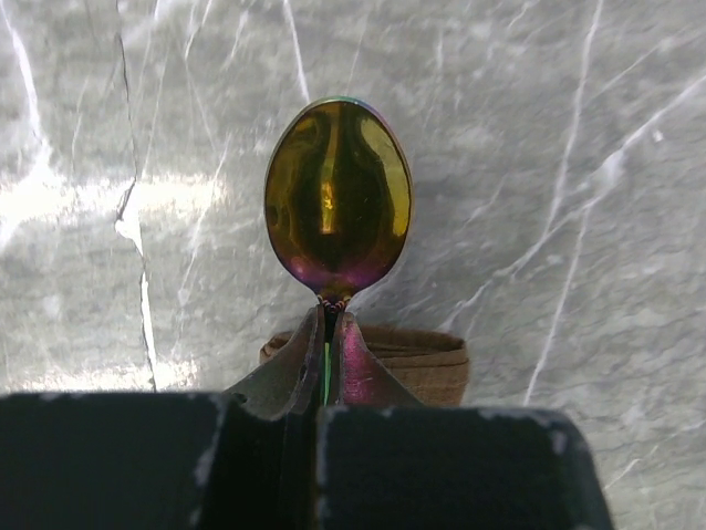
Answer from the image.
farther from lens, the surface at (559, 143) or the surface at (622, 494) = The surface at (622, 494)
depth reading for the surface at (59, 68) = 172 millimeters
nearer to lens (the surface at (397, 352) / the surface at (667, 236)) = The surface at (397, 352)
